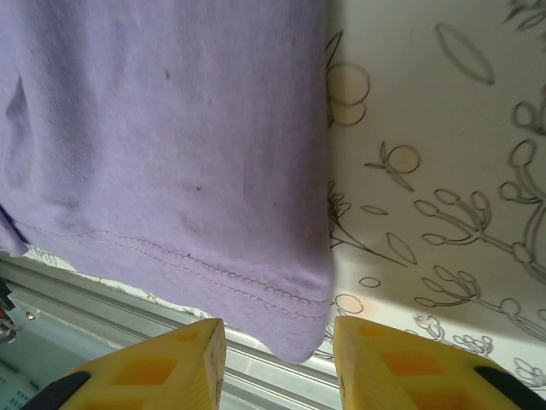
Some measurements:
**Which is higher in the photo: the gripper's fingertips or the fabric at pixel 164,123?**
The fabric at pixel 164,123

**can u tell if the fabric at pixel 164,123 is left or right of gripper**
Left

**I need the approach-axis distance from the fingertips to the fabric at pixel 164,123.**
2.6cm

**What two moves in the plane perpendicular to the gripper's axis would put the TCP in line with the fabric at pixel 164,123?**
Left: 3.2cm, up: 5.3cm

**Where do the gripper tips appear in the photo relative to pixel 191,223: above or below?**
Below

